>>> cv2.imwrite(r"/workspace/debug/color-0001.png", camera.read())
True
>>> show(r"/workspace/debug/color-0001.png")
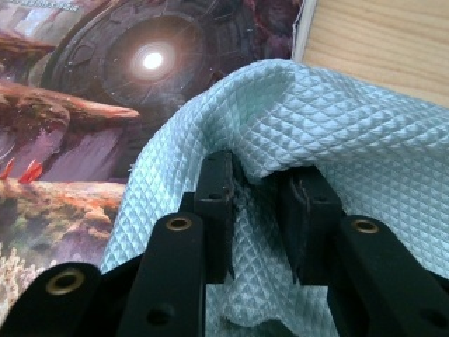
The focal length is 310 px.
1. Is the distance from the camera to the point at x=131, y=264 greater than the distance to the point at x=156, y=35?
No.
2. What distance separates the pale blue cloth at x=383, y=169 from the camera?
9.0 cm.
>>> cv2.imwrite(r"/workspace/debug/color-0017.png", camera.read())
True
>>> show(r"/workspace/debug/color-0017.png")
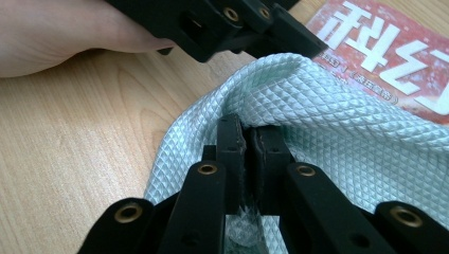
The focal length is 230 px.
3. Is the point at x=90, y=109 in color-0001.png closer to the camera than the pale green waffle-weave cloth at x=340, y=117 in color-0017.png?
No.
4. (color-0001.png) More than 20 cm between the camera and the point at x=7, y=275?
No.
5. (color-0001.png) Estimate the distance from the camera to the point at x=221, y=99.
9.0 cm.
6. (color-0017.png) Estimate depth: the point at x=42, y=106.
12.8 cm.
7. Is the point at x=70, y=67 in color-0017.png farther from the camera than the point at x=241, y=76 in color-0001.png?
Yes.
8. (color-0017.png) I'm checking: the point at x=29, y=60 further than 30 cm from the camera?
No.
